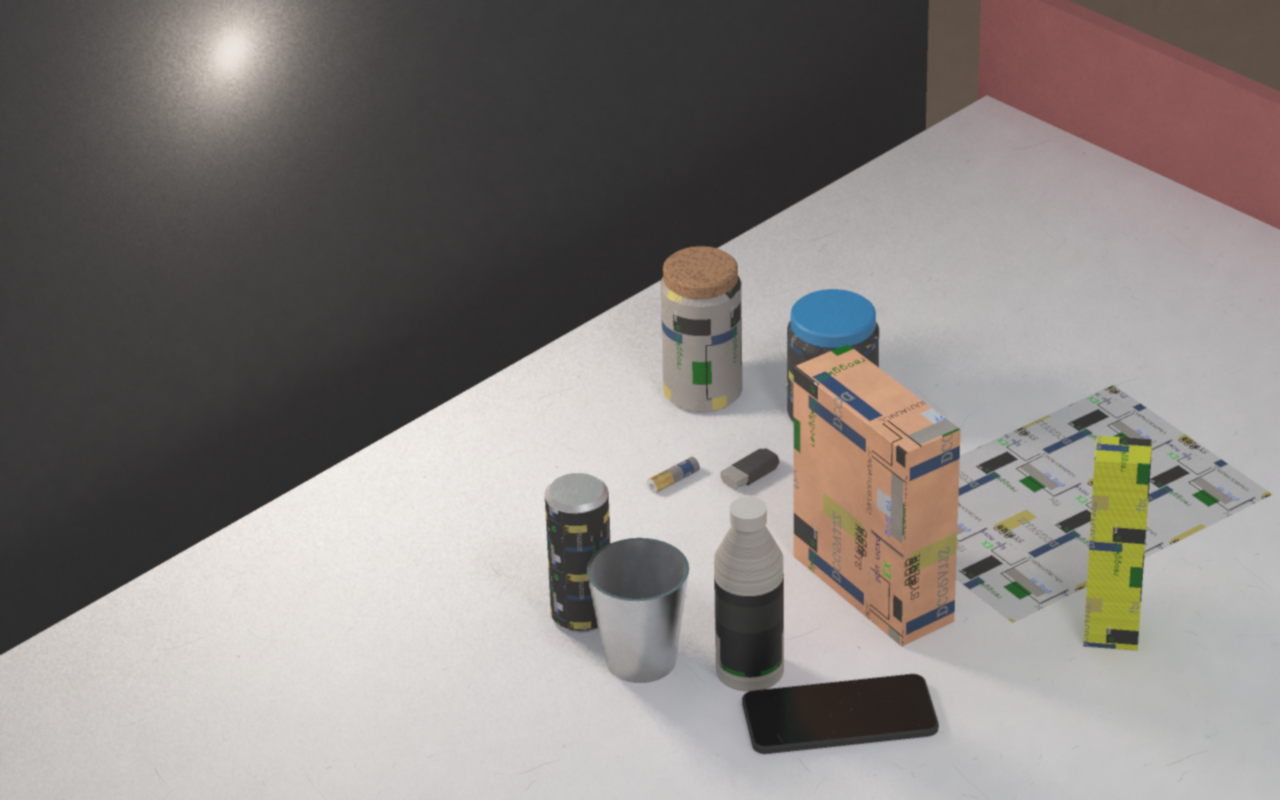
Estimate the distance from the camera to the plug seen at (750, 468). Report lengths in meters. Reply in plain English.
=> Estimated at 3.14 m.
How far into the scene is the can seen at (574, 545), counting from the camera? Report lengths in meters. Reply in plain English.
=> The camera is 2.93 m from the can seen at (574, 545).
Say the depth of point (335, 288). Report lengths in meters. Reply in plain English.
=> Close to 3.25 m.
